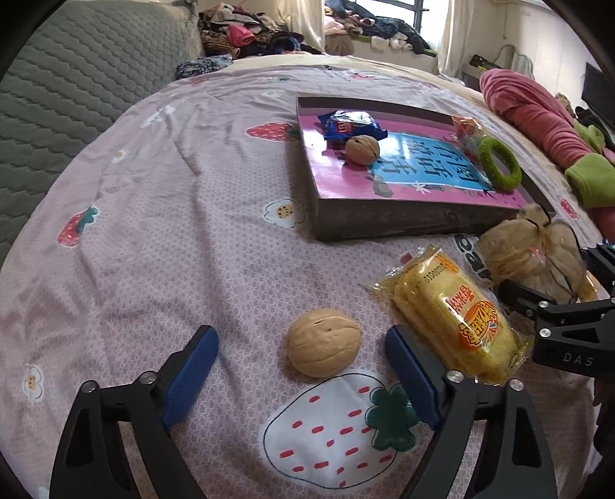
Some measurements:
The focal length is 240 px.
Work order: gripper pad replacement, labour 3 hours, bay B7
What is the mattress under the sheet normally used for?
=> It is normally used for sleeping or resting on.
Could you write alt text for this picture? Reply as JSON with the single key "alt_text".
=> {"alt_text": "A robot gripper reaching toward a walnut on a strawberry-print bed sheet, with a snack pack and a shallow box nearby"}
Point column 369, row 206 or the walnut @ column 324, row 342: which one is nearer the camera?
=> walnut @ column 324, row 342
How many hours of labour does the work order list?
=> 3 hours
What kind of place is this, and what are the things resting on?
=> It looks like a bedroom, with the things resting on a bed covered by a printed sheet.
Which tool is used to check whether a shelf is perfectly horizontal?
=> A spirit level
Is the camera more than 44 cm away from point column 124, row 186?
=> Nope
